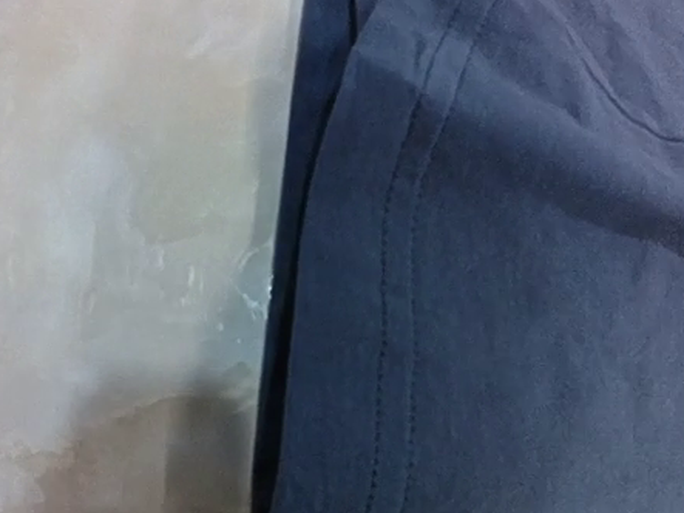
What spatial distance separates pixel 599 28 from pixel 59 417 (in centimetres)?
18.4

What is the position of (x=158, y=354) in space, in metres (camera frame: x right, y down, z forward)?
(-0.036, 0.019, 0.099)

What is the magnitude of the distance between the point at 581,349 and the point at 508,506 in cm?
4.0

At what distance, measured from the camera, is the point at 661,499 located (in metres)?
0.11

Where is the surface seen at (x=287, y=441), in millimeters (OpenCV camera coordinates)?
(-10, 36, 97)

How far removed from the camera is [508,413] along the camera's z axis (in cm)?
10.7

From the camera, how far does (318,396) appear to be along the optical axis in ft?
0.33

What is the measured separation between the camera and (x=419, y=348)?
0.11 m

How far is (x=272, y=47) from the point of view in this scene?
120 millimetres

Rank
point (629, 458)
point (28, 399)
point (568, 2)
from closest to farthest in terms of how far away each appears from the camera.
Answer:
point (28, 399), point (629, 458), point (568, 2)

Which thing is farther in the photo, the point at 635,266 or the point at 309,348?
the point at 635,266

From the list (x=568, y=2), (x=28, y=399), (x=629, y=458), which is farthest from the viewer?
(x=568, y=2)

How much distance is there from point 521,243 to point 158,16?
0.10 metres

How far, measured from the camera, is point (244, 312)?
10.4 cm

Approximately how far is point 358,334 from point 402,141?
44 millimetres

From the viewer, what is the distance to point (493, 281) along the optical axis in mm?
114

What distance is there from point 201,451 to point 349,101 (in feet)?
0.27

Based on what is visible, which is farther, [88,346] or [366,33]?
[366,33]

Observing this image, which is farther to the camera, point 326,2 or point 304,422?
point 326,2

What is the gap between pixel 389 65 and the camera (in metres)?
0.12

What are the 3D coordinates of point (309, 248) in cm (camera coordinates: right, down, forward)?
(-0.7, -0.2, 10.7)

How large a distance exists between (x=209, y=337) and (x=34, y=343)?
0.122 ft

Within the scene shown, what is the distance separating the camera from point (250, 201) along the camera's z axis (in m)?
0.11
